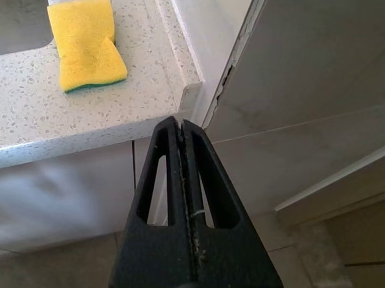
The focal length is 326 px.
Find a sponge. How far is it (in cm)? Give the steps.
Location: (87, 43)
Endpoints: (57, 48), (114, 37)
Size in the image = sqrt((114 - 57)**2 + (48 - 37)**2) = 58 px
Actual size ~ 5.5 cm
Depth = focal length * actual size / size in the image = 326 * 5.5 / 58 = 30.9 cm
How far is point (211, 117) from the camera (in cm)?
28.2
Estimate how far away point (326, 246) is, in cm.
121.3
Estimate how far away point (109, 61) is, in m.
0.300
